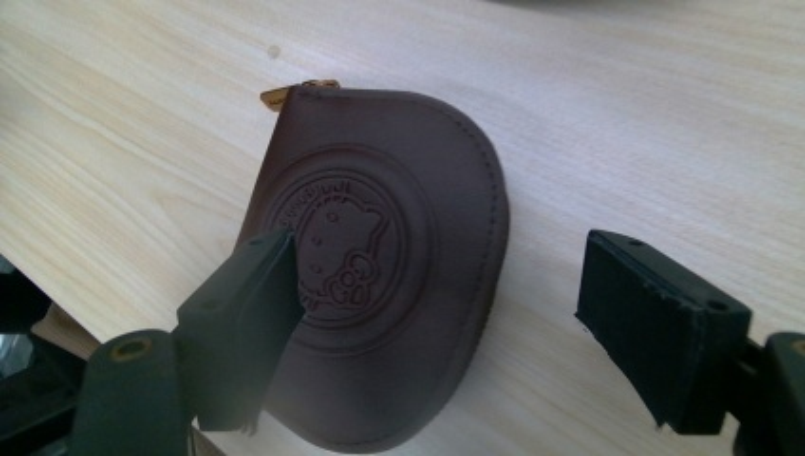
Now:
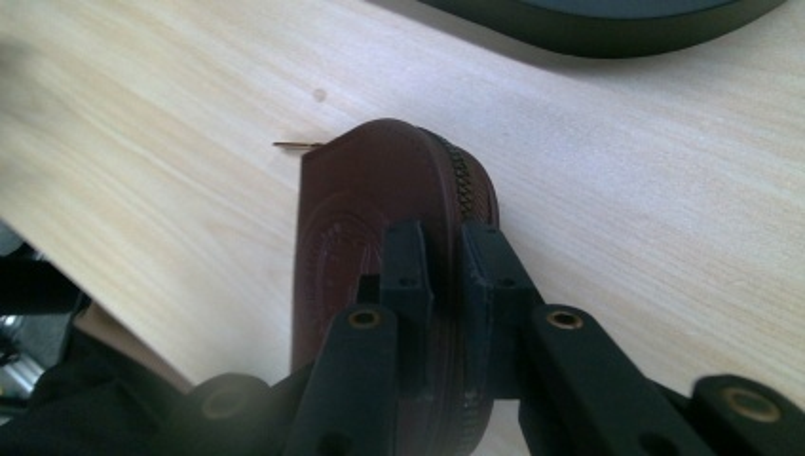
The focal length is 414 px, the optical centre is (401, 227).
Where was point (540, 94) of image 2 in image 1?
[502, 30]
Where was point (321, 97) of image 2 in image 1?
[275, 54]
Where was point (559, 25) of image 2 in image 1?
out of view
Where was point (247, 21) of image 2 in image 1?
out of view
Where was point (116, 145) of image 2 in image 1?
[67, 120]
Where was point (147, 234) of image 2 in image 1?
[94, 212]
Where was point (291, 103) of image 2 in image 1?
[245, 62]
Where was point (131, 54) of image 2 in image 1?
[87, 27]
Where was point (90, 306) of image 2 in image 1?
[46, 311]
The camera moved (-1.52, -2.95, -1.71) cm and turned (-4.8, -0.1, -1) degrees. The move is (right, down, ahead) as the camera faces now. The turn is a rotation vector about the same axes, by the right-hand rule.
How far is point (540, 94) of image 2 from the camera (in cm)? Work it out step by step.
Match in image 1: (502, 30)
Lens distortion: small
Corrected for the turn = (502, 30) rotated by (4.8, 0.1, 1) degrees = (511, -13)
Shift in y = -13 - 94 = -107 px
Pixels from centre = -13 - 227 = -240 px
Depth = (focal length * move down - pixels from centre * move ahead) / shift = (414 * (-2.95) - (-240) * (-1.71)) / (-107) = (-1221.3 - 410.4) / (-107) = -1631.7 / (-107) = 15.2 cm
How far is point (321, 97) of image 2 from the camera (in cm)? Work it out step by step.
Match in image 1: (275, 54)
Lens distortion: small
Corrected for the turn = (275, 54) rotated by (4.8, 0.1, 1) degrees = (274, 9)
Shift in y = 9 - 97 = -88 px
Pixels from centre = 9 - 227 = -218 px
Depth = (focal length * move down - pixels from centre * move ahead) / shift = (414 * (-2.95) - (-218) * (-1.71)) / (-88) = (-1221.3 - 372.78) / (-88) = -1594.08 / (-88) = 18.1 cm
